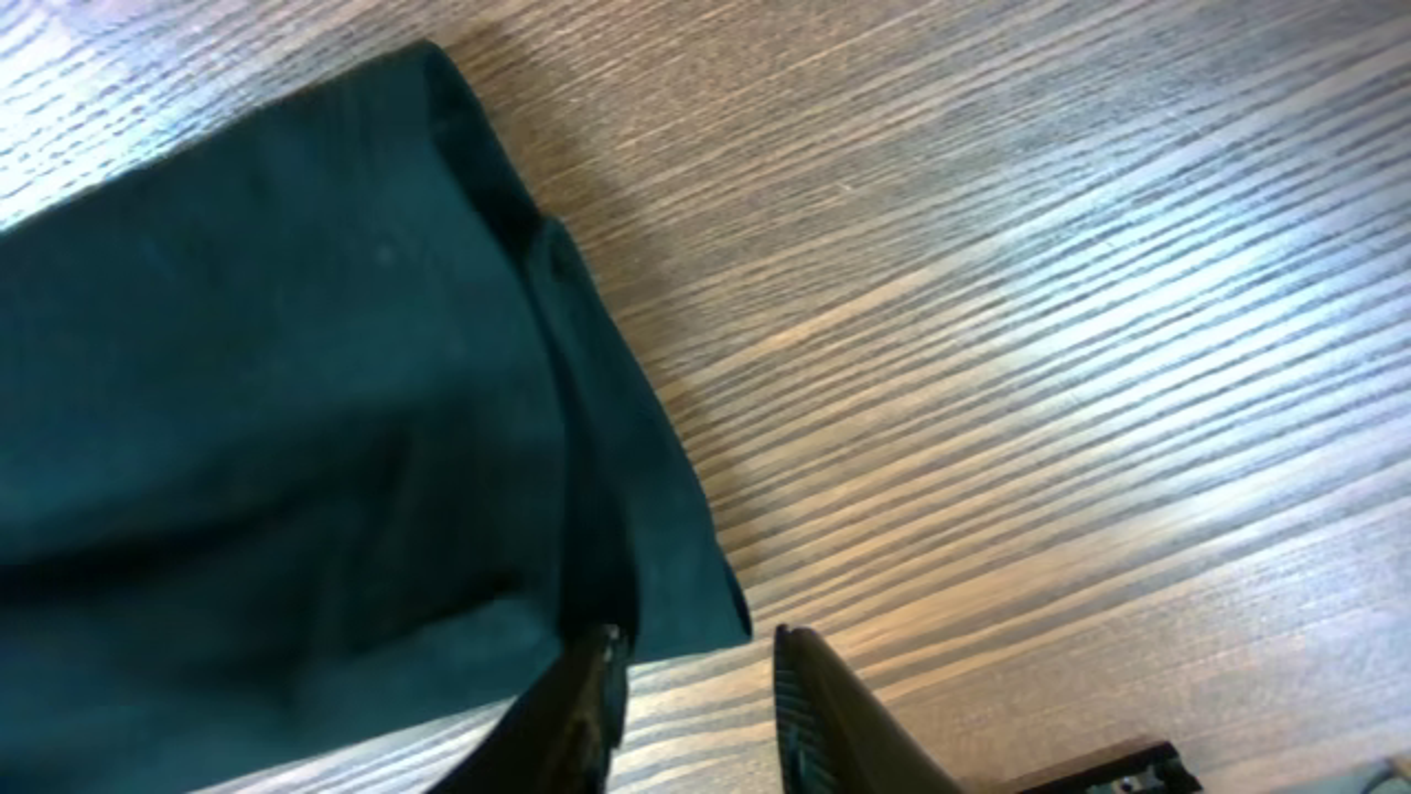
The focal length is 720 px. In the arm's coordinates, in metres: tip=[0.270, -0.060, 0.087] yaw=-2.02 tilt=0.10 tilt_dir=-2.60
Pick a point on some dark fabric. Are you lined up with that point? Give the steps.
Dark fabric: at (349, 486)
Where the gripper would land: (669, 353)
Gap right in the image ≈ -0.086 m
Gap up in the image ≈ -0.034 m
Image right, in the arm's axes = (cos(yaw), sin(yaw)) = (cos(-2.02), sin(-2.02)) = (-0.434, -0.901)
Image up, in the arm's axes = (-sin(yaw), cos(yaw)) = (0.901, -0.434)
Move = gap right × image right + gap up × image up = -0.086 × (-0.434, -0.901) + (-0.034) × (0.901, -0.434) = (0.007, 0.092) m
Target = tip + move = (0.270, -0.060) + (0.007, 0.092) = (0.277, 0.032) m
Distance to move = √(0.007² + 0.092²) = 0.092 m
Lined up (within 0.02 m)? 0.092 ≥ 0.02, so no
